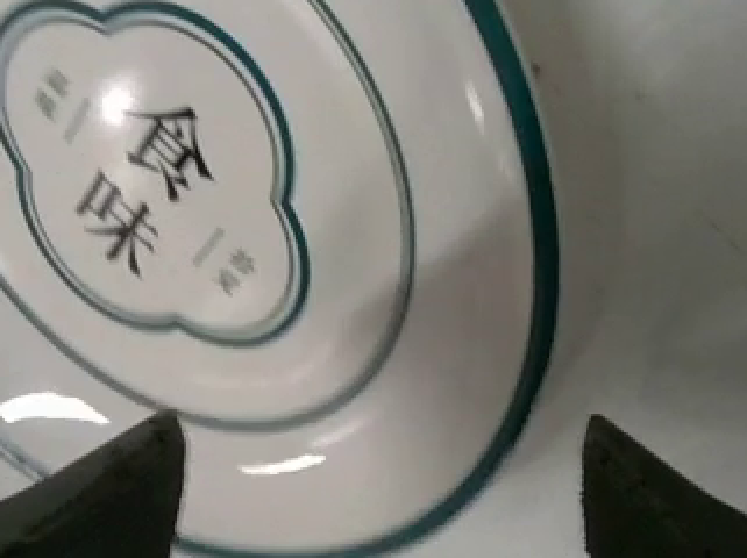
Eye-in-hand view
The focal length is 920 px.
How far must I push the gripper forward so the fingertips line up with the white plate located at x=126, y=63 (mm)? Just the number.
62
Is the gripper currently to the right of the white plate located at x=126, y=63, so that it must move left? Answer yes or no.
yes
